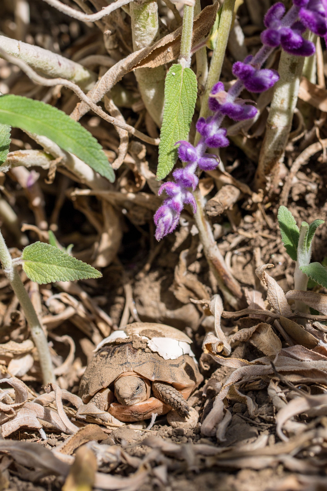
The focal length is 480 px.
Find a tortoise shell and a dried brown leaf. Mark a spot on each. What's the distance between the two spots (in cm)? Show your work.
Tortoise shell: at (140, 363), depth ~ 17.2 cm
Dried brown leaf: at (148, 58), depth ~ 15.6 cm
Difference across the image ~ 10.2 cm
Depth difference = 17.2 - 15.6 = 1.6 cm
Distance = sqrt(difference across the image**2 + depth difference**2) = sqrt(10.2**2 + 1.6**2) = 10.3 cm
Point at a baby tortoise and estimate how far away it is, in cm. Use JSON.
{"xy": [140, 374], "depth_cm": 17.1}
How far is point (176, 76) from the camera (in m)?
0.14
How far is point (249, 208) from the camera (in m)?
0.19
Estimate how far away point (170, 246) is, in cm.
20.6
